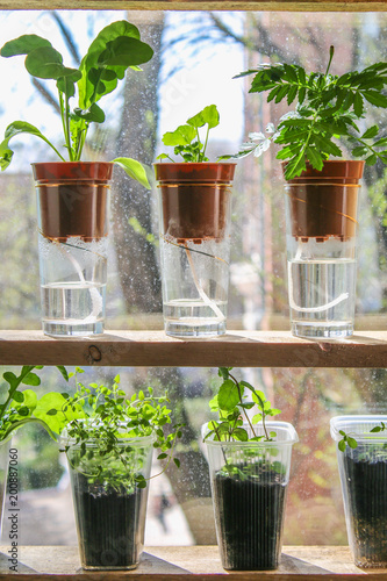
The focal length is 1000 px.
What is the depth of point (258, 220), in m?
1.013
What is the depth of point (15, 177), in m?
1.016
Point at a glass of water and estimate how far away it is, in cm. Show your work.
Pixel: (322, 250)
Edges: (320, 336), (327, 162)
Apparent span = sqrt((327 - 320)**2 + (336 - 162)**2) = 174 px
True span ~ 15.4 cm
Depth = focal length * true span / apparent span = 1000 * 15.4 / 174 = 88.5 cm
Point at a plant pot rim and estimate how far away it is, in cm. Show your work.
Pixel: (259, 444)
Edges: (205, 440), (296, 435)
Apparent span = sqrt((296 - 205)**2 + (440 - 435)**2) = 91 px
True span ~ 8.6 cm
Depth = focal length * true span / apparent span = 1000 * 8.6 / 91 = 94.5 cm
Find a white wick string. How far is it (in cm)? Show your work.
Pixel: (91, 289)
Edges: (57, 241), (98, 314)
Apparent span = sqrt((98 - 57)**2 + (314 - 241)**2) = 84 px
True span ~ 7.5 cm
Depth = focal length * true span / apparent span = 1000 * 7.5 / 84 = 89.3 cm
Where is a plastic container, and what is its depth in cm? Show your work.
Pixel: (251, 496)
Edges: (244, 569), (257, 427)
Apparent span = sqrt((257 - 244)**2 + (569 - 427)**2) = 143 px
True span ~ 12.7 cm
Depth = focal length * true span / apparent span = 1000 * 12.7 / 143 = 88.8 cm
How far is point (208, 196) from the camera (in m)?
0.871
